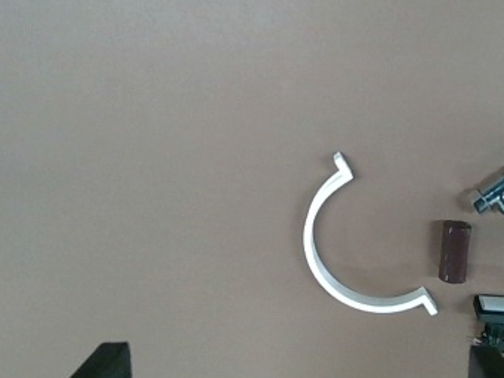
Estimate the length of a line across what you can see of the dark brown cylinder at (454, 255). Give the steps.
Actual size ~ 6.5 cm
Endpoints: (452, 283), (457, 222)
Size in the image = sqrt((457 - 452)**2 + (283 - 222)**2) = 61 px
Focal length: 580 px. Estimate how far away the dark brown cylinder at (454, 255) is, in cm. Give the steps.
Distance = focal length * actual size / size in the image = 580 * 6.5 / 61 = 61.8 cm
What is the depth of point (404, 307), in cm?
61.2
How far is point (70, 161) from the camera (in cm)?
62.0
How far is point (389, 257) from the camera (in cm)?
62.4
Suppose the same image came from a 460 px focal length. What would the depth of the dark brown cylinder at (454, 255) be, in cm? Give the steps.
Distance = focal length * actual size / size in the image = 460 * 6.5 / 61 = 49.0 cm
